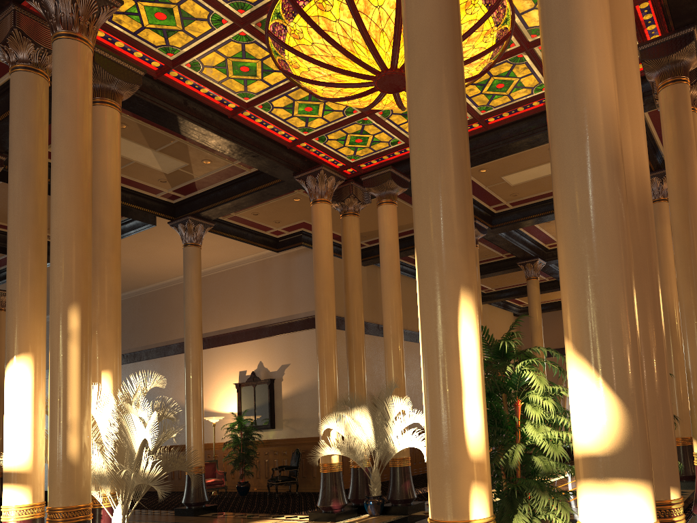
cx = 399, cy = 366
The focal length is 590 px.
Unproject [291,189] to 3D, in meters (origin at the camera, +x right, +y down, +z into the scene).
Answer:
(-1.95, -3.26, 10.87)

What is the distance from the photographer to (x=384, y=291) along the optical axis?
10.3 metres

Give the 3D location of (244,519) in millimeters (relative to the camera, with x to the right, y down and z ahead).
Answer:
(-2582, 2662, 10306)

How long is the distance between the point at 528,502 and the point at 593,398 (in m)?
1.15

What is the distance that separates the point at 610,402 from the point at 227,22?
6528mm

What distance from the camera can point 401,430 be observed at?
9973 mm

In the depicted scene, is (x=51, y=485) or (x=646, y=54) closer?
(x=51, y=485)

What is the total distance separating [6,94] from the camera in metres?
7.84

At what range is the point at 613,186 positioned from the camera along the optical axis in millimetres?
2820

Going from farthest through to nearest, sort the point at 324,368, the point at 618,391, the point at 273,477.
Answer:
1. the point at 273,477
2. the point at 324,368
3. the point at 618,391

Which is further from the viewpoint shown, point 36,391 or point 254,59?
point 254,59

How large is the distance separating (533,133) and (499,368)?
22.9ft

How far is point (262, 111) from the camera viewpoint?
8.72 metres

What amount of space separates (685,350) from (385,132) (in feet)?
18.8

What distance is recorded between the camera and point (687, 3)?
656 cm

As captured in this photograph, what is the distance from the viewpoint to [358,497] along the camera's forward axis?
10221 mm

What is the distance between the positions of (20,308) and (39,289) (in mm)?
270

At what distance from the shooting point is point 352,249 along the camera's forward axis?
35.3 ft

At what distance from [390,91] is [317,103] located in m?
1.73

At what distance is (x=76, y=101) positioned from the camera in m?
5.64

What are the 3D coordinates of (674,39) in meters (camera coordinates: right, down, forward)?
(3.27, -3.90, 7.04)

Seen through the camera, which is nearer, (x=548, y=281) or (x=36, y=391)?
(x=36, y=391)

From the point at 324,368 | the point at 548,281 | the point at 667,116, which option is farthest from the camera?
the point at 548,281
